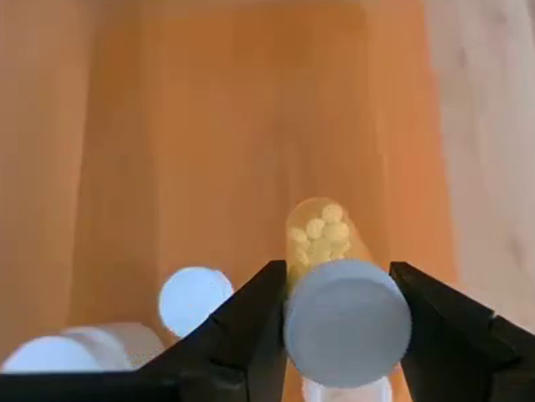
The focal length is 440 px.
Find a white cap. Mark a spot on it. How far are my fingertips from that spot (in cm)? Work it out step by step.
Where the fingertips would meet: pixel (343, 278), depth ≈ 10.9 cm
White cap: pixel (347, 323), depth ≈ 8.4 cm
Ahead = object depth − fingertip depth = 8.4 − 10.9 = -2.5 cm
Right of the fingertips ≈ -0.2 cm
Down from the fingertips ≈ 0.5 cm
Straight-line distance = √(ahead² + right² + down²) = √((-2.5)² + (-0.2)² + 0.5²) = 2.6 cm
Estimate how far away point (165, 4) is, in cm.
26.1
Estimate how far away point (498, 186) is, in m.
0.235
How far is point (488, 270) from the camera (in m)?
0.225
